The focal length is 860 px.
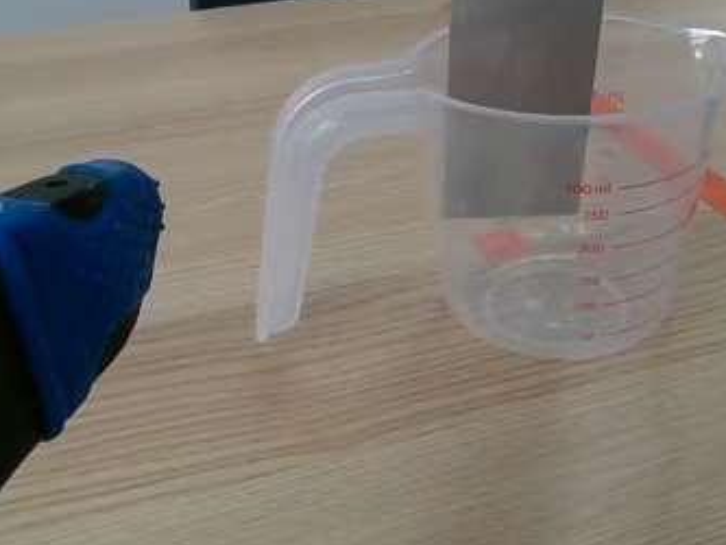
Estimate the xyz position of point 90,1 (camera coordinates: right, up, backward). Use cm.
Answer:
(-47.9, 48.0, -151.4)

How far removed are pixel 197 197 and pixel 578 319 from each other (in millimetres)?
186

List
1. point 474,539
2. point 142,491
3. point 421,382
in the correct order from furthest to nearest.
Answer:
point 421,382, point 142,491, point 474,539

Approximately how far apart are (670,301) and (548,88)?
8.2cm

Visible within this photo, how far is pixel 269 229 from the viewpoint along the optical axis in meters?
0.245

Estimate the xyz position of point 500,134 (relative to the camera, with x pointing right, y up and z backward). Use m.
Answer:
(0.035, 0.035, -0.212)

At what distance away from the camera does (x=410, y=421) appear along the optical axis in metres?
0.245

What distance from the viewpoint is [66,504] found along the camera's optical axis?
0.228m

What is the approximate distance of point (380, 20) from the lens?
22.85 inches

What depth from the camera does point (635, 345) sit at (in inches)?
10.48

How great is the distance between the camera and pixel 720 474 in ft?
0.717

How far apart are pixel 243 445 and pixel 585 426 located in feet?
0.310

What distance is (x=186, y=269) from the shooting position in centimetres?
32.3

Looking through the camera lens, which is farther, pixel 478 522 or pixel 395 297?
pixel 395 297

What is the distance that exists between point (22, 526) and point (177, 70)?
13.67 inches

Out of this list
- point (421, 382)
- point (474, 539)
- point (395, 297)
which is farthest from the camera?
point (395, 297)

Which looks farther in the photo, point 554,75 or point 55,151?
point 55,151

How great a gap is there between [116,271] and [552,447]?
0.156 m

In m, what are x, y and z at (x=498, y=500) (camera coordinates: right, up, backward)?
(0.034, -0.057, -0.218)

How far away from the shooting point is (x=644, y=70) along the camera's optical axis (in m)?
0.260

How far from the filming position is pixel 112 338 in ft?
0.358

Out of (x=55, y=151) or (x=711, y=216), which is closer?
(x=711, y=216)

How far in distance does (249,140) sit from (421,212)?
11.4 centimetres
